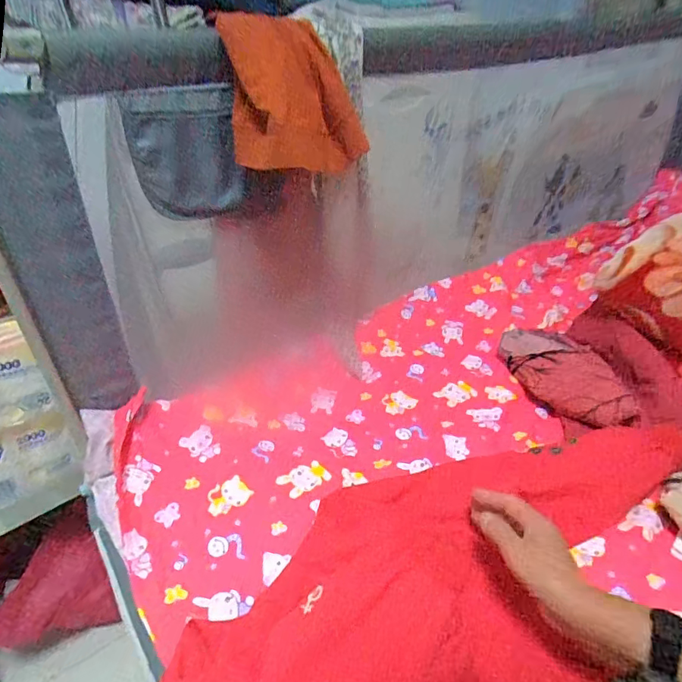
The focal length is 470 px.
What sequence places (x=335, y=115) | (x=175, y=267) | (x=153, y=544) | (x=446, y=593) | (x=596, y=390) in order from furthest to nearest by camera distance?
(x=175, y=267)
(x=596, y=390)
(x=335, y=115)
(x=153, y=544)
(x=446, y=593)

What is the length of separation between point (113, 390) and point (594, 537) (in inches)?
24.74

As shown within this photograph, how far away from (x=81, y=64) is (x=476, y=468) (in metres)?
0.757

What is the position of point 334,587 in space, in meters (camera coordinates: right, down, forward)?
(-0.007, 0.259, 0.493)

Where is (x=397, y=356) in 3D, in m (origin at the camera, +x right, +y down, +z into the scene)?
(0.101, 0.028, 0.832)

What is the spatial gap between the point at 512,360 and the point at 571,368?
9.0 cm

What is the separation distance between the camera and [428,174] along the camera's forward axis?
1.091 metres

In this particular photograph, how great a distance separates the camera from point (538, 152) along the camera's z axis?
3.479 feet

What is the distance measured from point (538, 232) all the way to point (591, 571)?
77.3 centimetres

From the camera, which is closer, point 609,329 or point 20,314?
point 20,314

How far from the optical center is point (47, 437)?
27.29 inches

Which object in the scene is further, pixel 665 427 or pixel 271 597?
pixel 665 427

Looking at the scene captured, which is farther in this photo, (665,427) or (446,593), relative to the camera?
(665,427)

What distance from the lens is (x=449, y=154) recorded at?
101.8 centimetres

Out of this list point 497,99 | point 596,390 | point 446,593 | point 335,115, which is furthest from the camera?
point 497,99

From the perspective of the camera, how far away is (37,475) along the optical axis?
2.334 ft

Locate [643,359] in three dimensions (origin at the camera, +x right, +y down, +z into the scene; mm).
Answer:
(449, 28, 698)

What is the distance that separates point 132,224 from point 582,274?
91.1 cm

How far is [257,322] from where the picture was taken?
0.888 meters

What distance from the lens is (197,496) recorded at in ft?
1.940

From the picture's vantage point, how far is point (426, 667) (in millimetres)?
446

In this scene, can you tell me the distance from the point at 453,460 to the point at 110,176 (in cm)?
61.8

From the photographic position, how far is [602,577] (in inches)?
20.30
